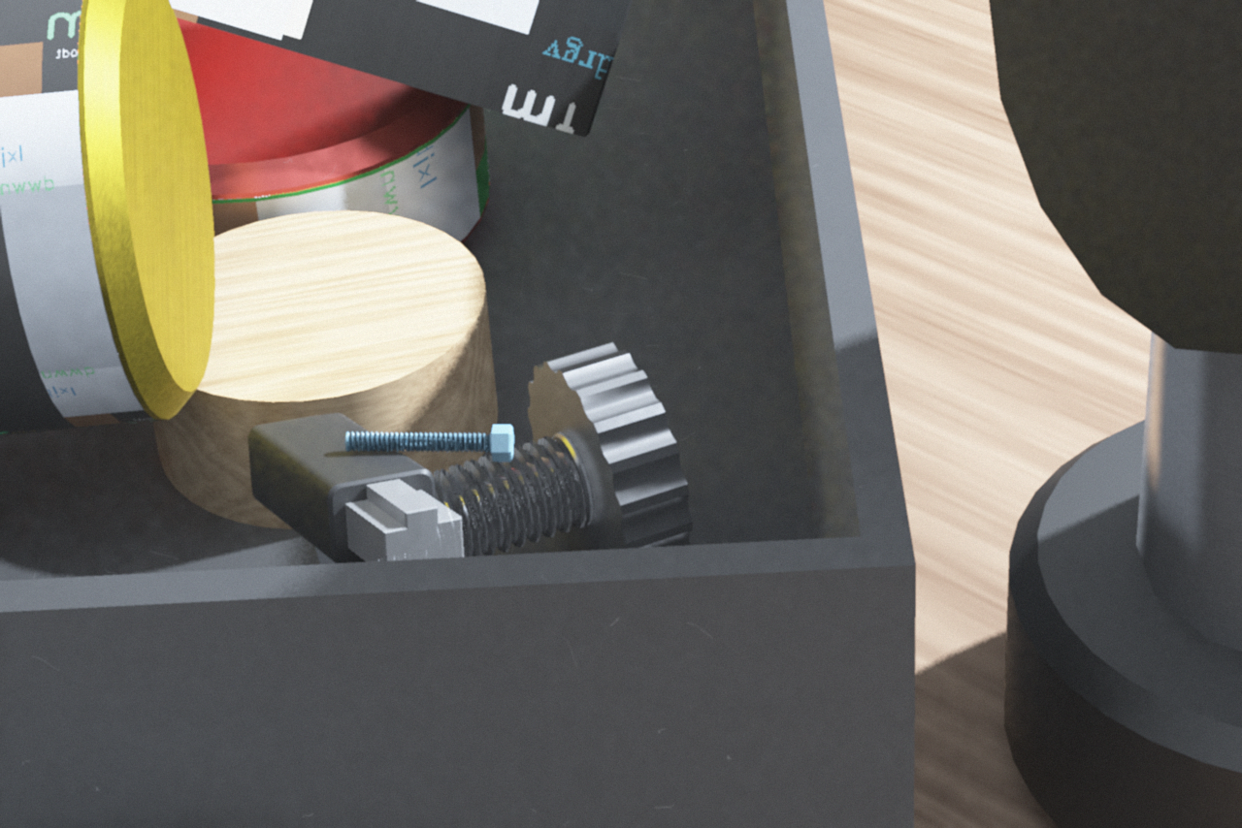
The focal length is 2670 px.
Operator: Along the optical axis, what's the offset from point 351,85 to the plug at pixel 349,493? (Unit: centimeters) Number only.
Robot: -12.6
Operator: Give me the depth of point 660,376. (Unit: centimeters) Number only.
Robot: 47.9
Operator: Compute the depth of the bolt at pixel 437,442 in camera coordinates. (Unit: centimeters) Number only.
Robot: 38.8
